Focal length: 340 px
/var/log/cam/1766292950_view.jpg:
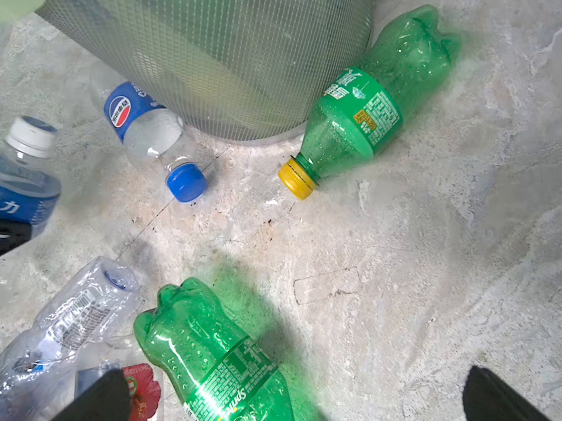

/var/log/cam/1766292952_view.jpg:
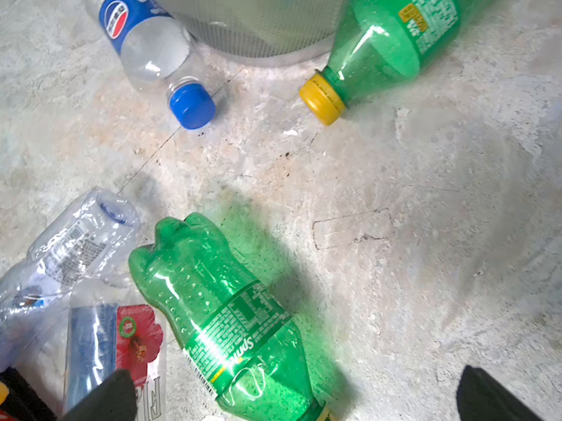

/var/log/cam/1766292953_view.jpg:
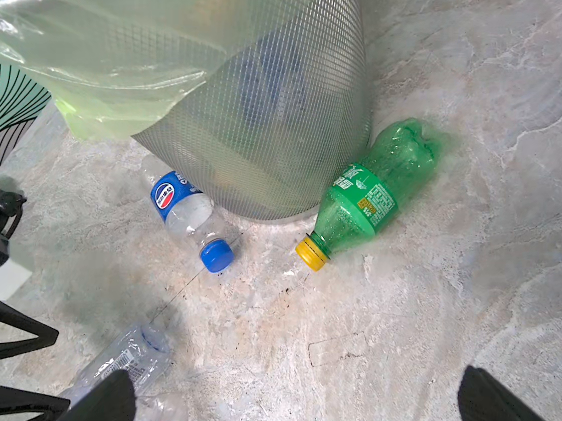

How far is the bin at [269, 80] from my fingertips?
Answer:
~17.0 centimetres
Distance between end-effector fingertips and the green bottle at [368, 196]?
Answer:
~21.6 centimetres
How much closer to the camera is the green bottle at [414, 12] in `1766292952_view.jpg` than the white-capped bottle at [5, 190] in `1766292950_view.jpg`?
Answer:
7.2 centimetres
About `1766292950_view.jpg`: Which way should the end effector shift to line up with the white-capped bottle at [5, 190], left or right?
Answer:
left
